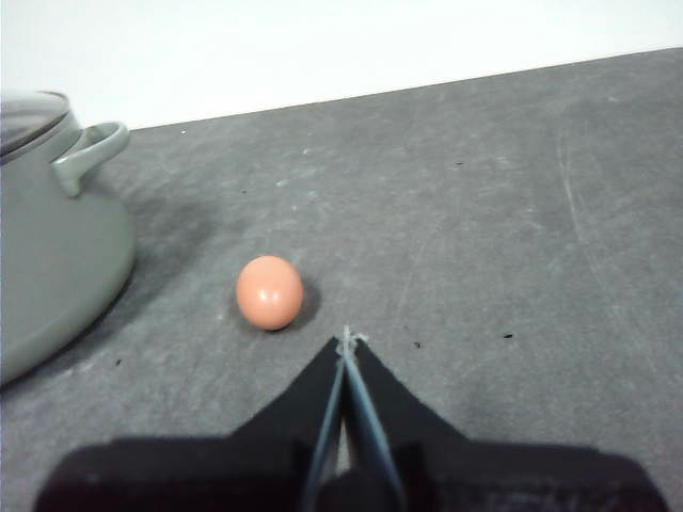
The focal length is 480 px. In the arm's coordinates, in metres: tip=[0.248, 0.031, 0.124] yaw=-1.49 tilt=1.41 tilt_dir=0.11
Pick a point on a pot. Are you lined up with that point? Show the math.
Pot: at (54, 245)
Spot straight below the gripper: below the image
Error right in the image ~ -0.188 m
Error up in the image ~ 0.156 m
Image right, in the arm's axes = (cos(yaw), sin(yaw)) = (cos(-1.49), sin(-1.49)) = (0.081, -0.997)
Image up, in the arm's axes = (-sin(yaw), cos(yaw)) = (0.997, 0.081)
Move = error right * image right + error up * image up = -0.188 * (0.081, -0.997) + 0.156 * (0.997, 0.081) = (0.140, 0.200) m
Target = tip + move = (0.248, 0.031) + (0.140, 0.200) = (0.388, 0.231) m
Length of the move = sqrt(0.140**2 + 0.200**2) = 0.244 m
Lined up (within 0.02 m)? 0.244 >= 0.02, so no
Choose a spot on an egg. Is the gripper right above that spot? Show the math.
Egg: at (269, 293)
Spot straight below the gripper: below the image
Error right in the image ~ -0.061 m
Error up in the image ~ 0.140 m
Image right, in the arm's axes = (cos(yaw), sin(yaw)) = (cos(-1.49), sin(-1.49)) = (0.081, -0.997)
Image up, in the arm's axes = (-sin(yaw), cos(yaw)) = (0.997, 0.081)
Move = error right * image right + error up * image up = -0.061 * (0.081, -0.997) + 0.140 * (0.997, 0.081) = (0.135, 0.072) m
Target = tip + move = (0.248, 0.031) + (0.135, 0.072) = (0.383, 0.103) m
Length of the move = sqrt(0.135**2 + 0.072**2) = 0.153 m
Lined up (within 0.02 m)? 0.153 >= 0.02, so no
